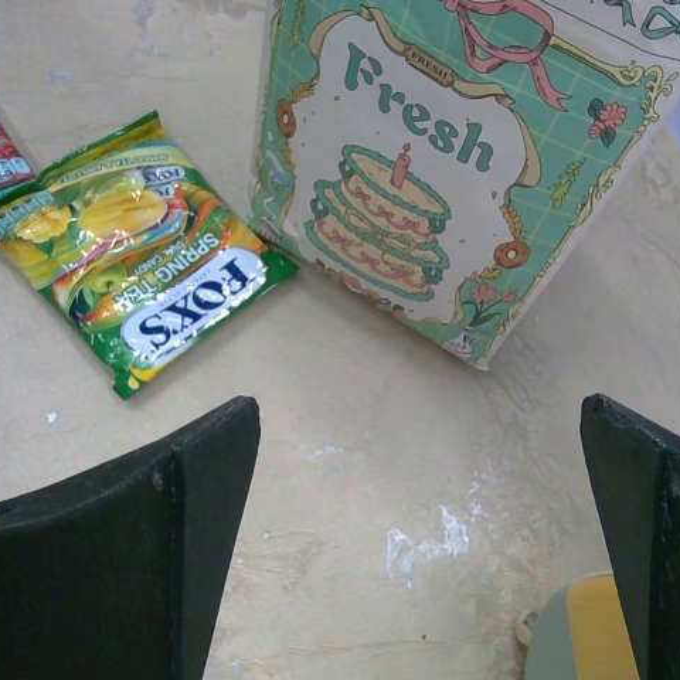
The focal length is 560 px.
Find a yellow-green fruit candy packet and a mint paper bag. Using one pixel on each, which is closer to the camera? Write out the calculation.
Yellow-green fruit candy packet: pixel (122, 234), depth ~ 34.8 cm
Mint paper bag: pixel (446, 140), depth ~ 27.4 cm
Depths: 27.4 < 34.8
Answer: mint paper bag
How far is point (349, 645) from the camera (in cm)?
33.2
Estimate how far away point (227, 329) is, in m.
0.38
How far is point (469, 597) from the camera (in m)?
0.36
